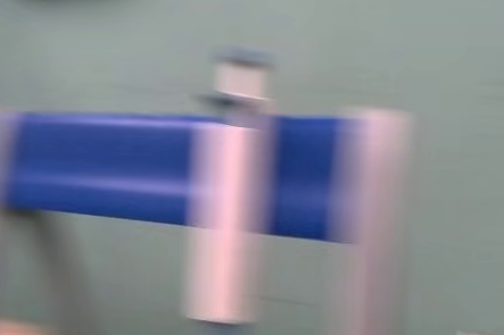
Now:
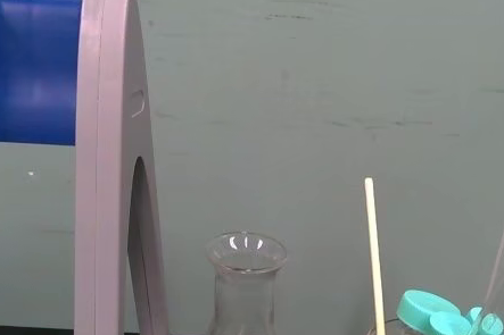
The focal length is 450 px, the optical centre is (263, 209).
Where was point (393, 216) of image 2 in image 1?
out of view
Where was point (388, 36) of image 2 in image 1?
out of view
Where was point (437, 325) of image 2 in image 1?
out of view
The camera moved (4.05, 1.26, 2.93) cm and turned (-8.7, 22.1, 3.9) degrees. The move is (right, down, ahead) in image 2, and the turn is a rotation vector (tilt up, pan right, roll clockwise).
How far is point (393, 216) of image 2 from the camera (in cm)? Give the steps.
Same point in image 1: out of view, so can't triangulate
Estimated depth: about 62.6 cm
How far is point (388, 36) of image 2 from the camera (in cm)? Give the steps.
Same point in image 1: out of view, so can't triangulate
Estimated depth: about 55.2 cm
